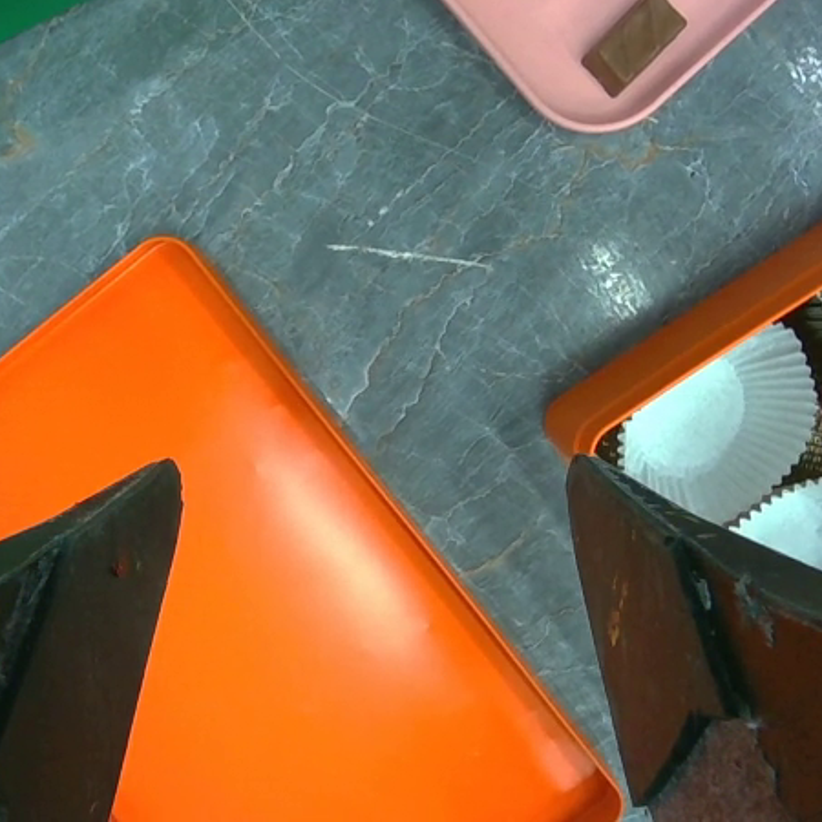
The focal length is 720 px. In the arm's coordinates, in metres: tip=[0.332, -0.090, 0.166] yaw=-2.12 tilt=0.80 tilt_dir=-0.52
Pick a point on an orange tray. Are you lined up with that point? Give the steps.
Orange tray: pixel (327, 680)
Going straight down, the gripper lands at: (390, 400)
Offset right in the picture ≈ -0.030 m
Offset up in the picture ≈ -0.126 m
Picture right, in the arm's axes = (cos(yaw), sin(yaw)) = (cos(-2.12), sin(-2.12)) = (-0.522, -0.853)
Picture up, in the arm's axes = (-sin(yaw), cos(yaw)) = (0.853, -0.522)
Move = offset right × picture right + offset up × picture up = -0.030 × (-0.522, -0.853) + (-0.126) × (0.853, -0.522) = (-0.092, 0.091) m
Goal = tip + move = (0.332, -0.090) + (-0.092, 0.091) = (0.240, 0.001) m
Distance to move = √((-0.092)² + 0.091²) = 0.129 m
Lined up (within 0.02 m)? 0.129 ≥ 0.02, so no
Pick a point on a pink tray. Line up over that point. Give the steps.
Pink tray: pixel (536, 28)
Going straight down, the gripper lands at: (390, 400)
Offset right in the picture ≈ 0.059 m
Offset up in the picture ≈ 0.149 m
Picture right, in the arm's axes = (cos(yaw), sin(yaw)) = (cos(-2.12), sin(-2.12)) = (-0.522, -0.853)
Picture up, in the arm's axes = (-sin(yaw), cos(yaw)) = (0.853, -0.522)
Move = offset right × picture right + offset up × picture up = 0.059 × (-0.522, -0.853) + 0.149 × (0.853, -0.522) = (0.096, -0.128) m
Goal = tip + move = (0.332, -0.090) + (0.096, -0.128) = (0.428, -0.218) m
Distance to move = √(0.096² + (-0.128)²) = 0.160 m
Lined up before the move (within 0.02 m)? 0.160 ≥ 0.02, so no
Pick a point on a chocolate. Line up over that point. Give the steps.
Chocolate: pixel (645, 31)
Going straight down, the gripper lands at: (390, 400)
Offset right in the picture ≈ 0.099 m
Offset up in the picture ≈ 0.143 m
Picture right, in the arm's axes = (cos(yaw), sin(yaw)) = (cos(-2.12), sin(-2.12)) = (-0.522, -0.853)
Picture up, in the arm's axes = (-sin(yaw), cos(yaw)) = (0.853, -0.522)
Move = offset right × picture right + offset up × picture up = 0.099 × (-0.522, -0.853) + 0.143 × (0.853, -0.522) = (0.070, -0.159) m
Goal = tip + move = (0.332, -0.090) + (0.070, -0.159) = (0.402, -0.249) m
Distance to move = √(0.070² + (-0.159)²) = 0.174 m
Lined up before the move (within 0.02 m)? 0.174 ≥ 0.02, so no
